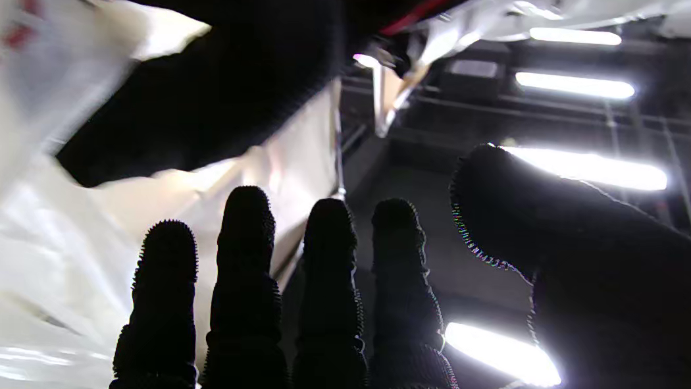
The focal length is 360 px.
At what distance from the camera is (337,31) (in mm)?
136

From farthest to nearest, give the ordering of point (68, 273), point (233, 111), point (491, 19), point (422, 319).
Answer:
1. point (68, 273)
2. point (491, 19)
3. point (233, 111)
4. point (422, 319)

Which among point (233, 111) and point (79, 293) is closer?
point (233, 111)

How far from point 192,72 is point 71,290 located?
1.408ft

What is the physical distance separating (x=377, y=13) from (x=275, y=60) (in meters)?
0.062

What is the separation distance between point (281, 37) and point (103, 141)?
0.069 meters

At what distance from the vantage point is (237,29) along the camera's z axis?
0.121 meters

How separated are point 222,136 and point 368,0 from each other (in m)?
0.090

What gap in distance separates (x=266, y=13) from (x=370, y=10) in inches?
2.46

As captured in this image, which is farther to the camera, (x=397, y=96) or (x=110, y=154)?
(x=397, y=96)

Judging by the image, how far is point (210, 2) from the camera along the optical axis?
0.109 metres

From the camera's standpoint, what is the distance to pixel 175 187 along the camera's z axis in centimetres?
53.7

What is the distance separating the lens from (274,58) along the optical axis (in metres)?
0.127

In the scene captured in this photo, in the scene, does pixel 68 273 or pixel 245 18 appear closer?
pixel 245 18

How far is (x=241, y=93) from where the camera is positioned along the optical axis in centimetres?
13.0

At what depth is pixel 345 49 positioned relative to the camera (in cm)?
14.8

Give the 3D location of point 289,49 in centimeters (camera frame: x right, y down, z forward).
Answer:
(-2.0, -5.1, 12.7)

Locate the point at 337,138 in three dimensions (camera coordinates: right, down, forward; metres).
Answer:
(-0.032, -0.208, 1.342)

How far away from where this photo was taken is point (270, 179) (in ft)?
2.851

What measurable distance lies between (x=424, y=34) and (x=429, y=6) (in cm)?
1.2

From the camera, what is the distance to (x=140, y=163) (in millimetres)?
123

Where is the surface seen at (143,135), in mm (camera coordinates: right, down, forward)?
(-68, -20, 119)

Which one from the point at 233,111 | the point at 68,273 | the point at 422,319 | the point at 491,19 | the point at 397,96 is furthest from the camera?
the point at 397,96
